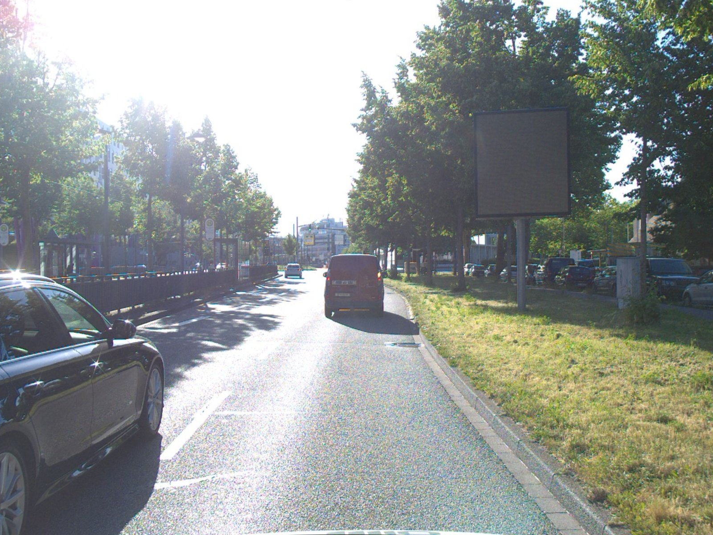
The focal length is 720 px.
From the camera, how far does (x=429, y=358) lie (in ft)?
41.6

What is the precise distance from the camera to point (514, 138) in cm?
1901

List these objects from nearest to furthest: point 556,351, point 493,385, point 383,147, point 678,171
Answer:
point 493,385, point 556,351, point 678,171, point 383,147

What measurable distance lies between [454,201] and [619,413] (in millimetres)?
29678

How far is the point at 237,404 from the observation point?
8.04m

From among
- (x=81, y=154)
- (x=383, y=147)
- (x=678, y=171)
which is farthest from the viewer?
(x=383, y=147)

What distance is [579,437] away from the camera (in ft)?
19.4

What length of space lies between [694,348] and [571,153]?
13.6 m

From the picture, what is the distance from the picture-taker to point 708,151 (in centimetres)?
1409

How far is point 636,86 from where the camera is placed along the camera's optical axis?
45.9 ft

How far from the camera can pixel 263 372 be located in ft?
34.5

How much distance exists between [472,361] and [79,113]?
9840 mm

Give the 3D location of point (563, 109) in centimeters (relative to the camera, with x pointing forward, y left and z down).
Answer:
(2207, -632, -459)

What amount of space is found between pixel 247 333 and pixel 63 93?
6208mm

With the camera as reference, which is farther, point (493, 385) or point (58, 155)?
point (58, 155)

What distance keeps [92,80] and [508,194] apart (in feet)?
34.7

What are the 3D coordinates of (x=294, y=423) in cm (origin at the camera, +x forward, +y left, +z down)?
(719, 62, 149)

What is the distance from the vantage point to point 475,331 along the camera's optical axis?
1472 cm

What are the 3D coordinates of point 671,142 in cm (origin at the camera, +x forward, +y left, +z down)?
(1475, -642, -243)

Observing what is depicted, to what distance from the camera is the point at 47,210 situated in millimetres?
42349

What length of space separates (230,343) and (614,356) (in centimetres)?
734

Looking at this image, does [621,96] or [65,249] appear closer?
[621,96]

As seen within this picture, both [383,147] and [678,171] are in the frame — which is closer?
[678,171]
